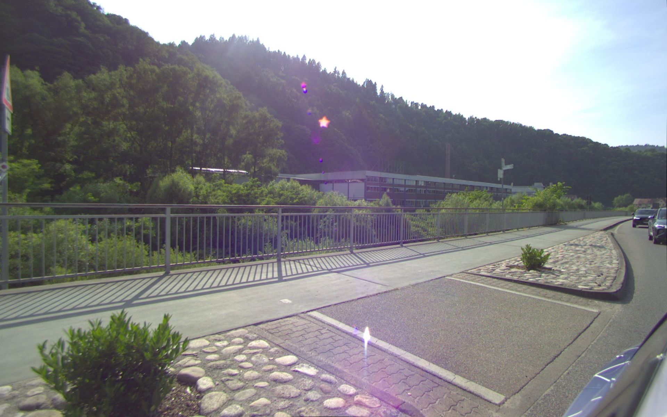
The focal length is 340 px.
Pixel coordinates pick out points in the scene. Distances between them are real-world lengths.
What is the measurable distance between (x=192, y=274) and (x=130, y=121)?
144ft

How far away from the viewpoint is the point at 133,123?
57.5 meters

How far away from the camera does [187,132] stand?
7098 cm

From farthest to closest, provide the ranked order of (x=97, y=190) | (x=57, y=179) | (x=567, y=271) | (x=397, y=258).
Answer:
(x=57, y=179) → (x=97, y=190) → (x=397, y=258) → (x=567, y=271)

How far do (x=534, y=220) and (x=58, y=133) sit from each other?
67.4 meters

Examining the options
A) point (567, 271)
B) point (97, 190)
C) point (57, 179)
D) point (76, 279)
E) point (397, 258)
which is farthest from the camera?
point (57, 179)

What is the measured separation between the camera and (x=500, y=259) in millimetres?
9087

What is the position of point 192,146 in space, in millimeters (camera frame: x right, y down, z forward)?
(-28526, -11712, 71898)

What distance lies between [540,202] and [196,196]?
31.8 meters

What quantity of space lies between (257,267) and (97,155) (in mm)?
45543

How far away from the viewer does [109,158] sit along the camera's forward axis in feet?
182

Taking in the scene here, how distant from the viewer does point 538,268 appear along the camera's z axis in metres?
7.84

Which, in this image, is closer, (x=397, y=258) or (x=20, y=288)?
(x=397, y=258)

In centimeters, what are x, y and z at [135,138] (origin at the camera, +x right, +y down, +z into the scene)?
(-3325, -1089, 5932)

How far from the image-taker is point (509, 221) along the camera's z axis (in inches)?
715

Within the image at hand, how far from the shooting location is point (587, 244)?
41.6 ft

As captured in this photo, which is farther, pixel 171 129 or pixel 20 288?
pixel 171 129

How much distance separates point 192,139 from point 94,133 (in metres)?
16.9

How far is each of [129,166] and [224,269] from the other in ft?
147

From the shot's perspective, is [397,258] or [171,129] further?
[171,129]

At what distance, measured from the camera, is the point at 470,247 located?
11.0 m

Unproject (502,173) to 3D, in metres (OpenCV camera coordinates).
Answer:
(8.81, -1.54, 17.53)

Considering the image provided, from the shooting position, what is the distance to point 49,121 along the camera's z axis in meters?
50.6
